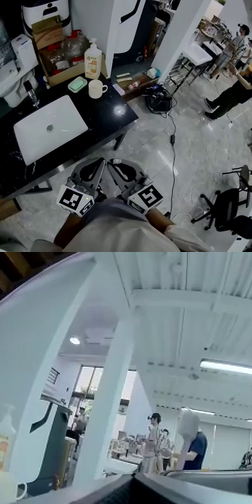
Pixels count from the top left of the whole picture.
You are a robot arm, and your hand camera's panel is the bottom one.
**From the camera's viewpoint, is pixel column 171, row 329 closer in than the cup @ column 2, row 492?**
No

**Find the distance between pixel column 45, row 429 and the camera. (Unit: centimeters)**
The camera is 128.8cm from pixel column 45, row 429.

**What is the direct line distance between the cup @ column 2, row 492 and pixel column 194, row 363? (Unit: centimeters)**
Straight line: 326.2cm.

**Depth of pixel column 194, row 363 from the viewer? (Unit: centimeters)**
299.2cm.

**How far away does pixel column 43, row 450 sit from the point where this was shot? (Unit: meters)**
I'd say 1.244m.

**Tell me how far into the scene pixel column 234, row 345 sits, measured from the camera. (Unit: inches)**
87.3in or so.

